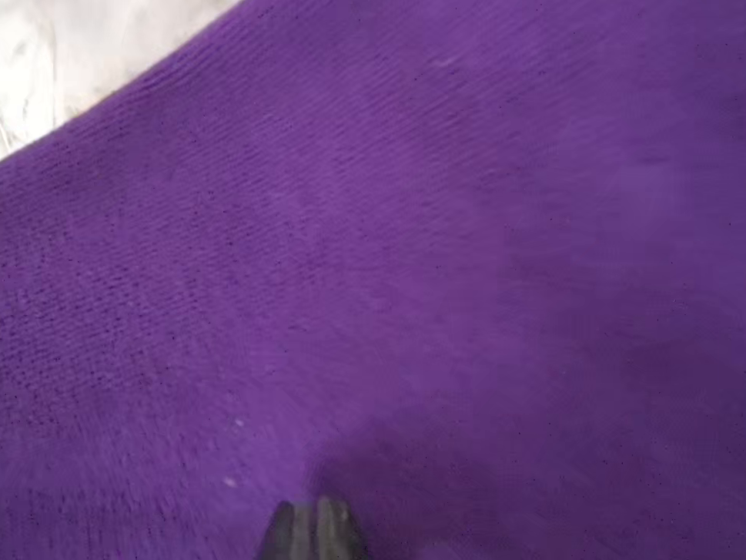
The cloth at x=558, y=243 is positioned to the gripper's right.
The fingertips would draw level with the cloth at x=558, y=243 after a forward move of 7 mm.
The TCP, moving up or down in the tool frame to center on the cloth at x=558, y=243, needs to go 51 mm up.
